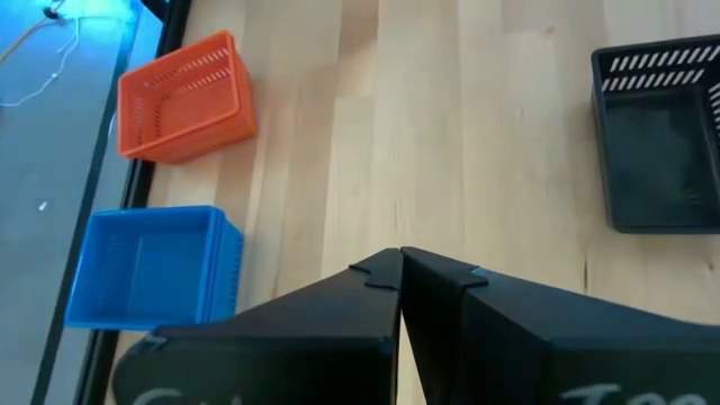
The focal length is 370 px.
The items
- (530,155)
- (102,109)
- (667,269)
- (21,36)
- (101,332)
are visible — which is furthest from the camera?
(21,36)

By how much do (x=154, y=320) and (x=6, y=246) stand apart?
6.346 ft

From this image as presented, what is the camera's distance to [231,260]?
36.9 cm

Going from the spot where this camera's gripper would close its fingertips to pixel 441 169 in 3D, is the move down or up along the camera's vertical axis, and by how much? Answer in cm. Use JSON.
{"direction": "up", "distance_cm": 5.6}

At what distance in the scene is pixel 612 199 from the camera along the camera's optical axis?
289mm

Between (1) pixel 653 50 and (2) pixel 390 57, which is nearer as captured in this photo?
(1) pixel 653 50

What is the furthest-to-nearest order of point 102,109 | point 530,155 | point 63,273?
point 102,109 → point 63,273 → point 530,155

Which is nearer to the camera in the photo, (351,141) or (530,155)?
(530,155)

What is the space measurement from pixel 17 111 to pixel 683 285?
109.48 inches

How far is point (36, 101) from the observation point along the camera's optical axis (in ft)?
6.434

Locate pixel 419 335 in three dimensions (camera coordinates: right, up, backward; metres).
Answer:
(0.012, -0.028, -0.079)

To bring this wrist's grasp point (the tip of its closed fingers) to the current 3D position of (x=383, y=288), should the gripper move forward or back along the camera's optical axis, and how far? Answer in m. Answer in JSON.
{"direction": "back", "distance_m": 0.045}

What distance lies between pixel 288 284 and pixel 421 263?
1.000ft

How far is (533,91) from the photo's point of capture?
369 millimetres

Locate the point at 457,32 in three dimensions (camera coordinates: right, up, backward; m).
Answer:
(0.109, 0.200, -0.417)

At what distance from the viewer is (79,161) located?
172.5 centimetres

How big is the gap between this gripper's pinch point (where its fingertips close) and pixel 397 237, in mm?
248

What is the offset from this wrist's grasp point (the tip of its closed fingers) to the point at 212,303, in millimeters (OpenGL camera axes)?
(-147, -69, -219)

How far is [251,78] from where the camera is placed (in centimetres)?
47.7

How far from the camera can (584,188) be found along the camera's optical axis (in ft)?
1.073

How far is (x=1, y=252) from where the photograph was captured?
5.419 ft

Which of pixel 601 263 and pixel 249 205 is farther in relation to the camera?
pixel 249 205

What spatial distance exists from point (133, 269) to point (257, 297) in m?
0.157

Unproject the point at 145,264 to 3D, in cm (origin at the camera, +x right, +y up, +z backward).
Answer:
(-24.5, -6.7, -40.9)

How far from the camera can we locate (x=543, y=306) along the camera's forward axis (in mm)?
54

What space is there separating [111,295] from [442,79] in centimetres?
42.8

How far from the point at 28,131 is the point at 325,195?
7.600ft
